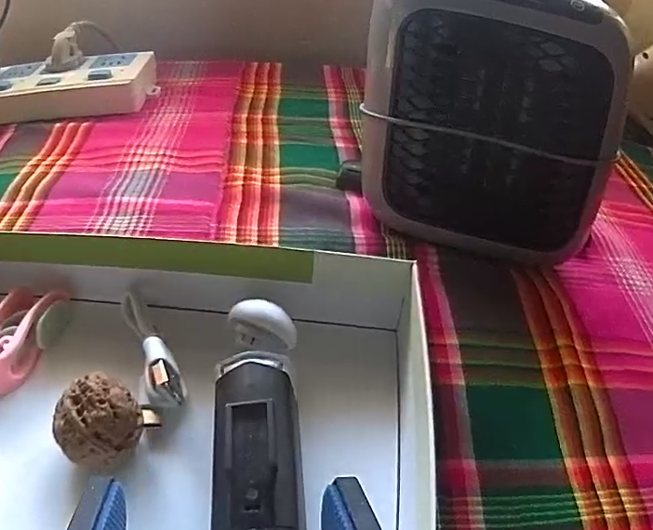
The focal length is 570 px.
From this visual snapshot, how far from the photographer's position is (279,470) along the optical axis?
152mm

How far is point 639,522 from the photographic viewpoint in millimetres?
169

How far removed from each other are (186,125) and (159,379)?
0.241 meters

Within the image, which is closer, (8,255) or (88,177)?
(8,255)

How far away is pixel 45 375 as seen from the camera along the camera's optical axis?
19.4 centimetres

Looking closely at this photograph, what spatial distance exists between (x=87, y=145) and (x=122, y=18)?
227 millimetres

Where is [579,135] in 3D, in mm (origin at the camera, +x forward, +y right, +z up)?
(223, 108, 57)

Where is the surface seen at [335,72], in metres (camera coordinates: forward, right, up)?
(0.476, 0.012, 0.165)

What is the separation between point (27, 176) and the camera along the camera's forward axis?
30.9cm

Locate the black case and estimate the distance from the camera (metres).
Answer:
(256, 479), 0.149 metres

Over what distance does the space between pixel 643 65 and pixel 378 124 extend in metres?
0.317

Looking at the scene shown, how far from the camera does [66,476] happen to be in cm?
16.2

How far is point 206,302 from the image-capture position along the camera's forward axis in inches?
8.73

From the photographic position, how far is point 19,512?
0.490ft

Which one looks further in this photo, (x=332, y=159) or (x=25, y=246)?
(x=332, y=159)

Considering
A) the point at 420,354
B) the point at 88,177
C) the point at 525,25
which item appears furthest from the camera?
the point at 88,177

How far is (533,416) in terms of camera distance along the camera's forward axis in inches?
8.05

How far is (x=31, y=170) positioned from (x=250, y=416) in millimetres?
240
